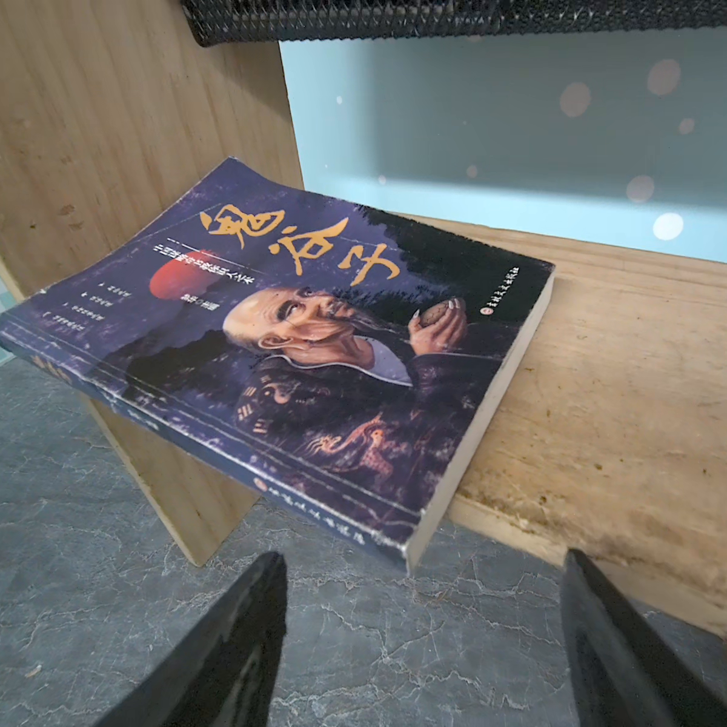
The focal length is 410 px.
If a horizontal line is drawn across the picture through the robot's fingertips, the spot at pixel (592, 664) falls below it.
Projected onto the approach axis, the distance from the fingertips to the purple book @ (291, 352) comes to 0.075 metres.
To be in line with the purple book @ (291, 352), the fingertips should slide 0.047 metres to the left.
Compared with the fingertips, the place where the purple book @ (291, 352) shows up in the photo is higher.
